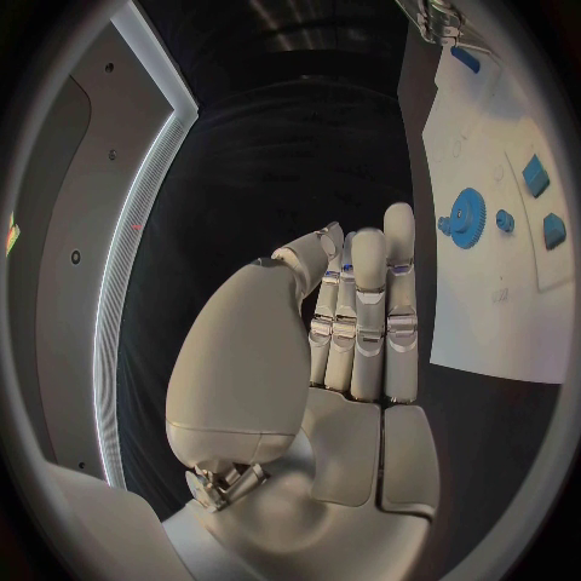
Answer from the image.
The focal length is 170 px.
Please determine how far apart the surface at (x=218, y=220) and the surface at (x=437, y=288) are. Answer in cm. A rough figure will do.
83 centimeters.
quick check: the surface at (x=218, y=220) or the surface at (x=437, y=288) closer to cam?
The surface at (x=437, y=288).
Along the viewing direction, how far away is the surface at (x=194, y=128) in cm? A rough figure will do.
106 centimeters.
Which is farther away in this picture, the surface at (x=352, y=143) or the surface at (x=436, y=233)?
The surface at (x=352, y=143).
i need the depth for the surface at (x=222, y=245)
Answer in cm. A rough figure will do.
69 centimeters.
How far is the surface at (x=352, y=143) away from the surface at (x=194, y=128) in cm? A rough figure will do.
139 centimeters.
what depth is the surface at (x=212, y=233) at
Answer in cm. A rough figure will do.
72 centimeters.
